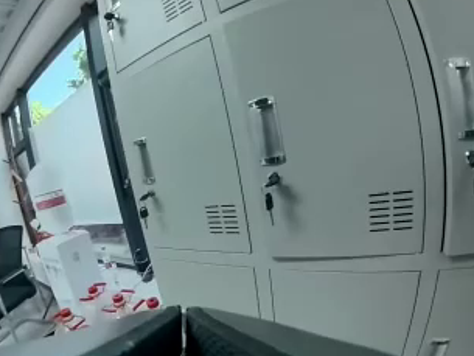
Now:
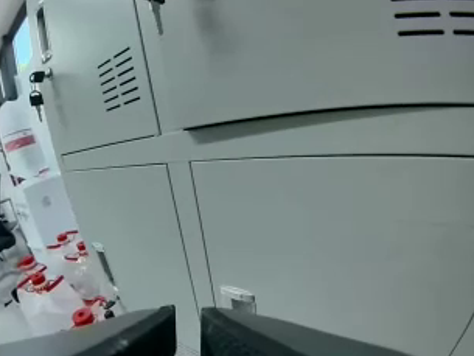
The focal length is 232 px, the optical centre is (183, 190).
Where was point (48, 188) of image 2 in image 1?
[78, 245]
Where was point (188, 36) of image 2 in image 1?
[276, 211]
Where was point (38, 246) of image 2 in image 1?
[67, 298]
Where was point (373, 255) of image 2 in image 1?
[360, 311]
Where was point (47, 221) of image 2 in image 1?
[77, 275]
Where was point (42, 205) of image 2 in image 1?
[73, 260]
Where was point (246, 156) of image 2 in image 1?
[301, 270]
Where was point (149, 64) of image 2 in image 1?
[249, 218]
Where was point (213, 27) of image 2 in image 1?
[290, 211]
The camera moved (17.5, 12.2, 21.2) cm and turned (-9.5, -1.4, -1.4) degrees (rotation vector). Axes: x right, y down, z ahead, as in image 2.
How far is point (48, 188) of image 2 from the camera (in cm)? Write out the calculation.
Match in image 1: (78, 245)
Lens distortion: too large to triangulate
Depth ~ 145.2 cm
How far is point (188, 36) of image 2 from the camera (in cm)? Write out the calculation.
Match in image 1: (276, 211)
Lens distortion: too large to triangulate
Depth ~ 19.8 cm
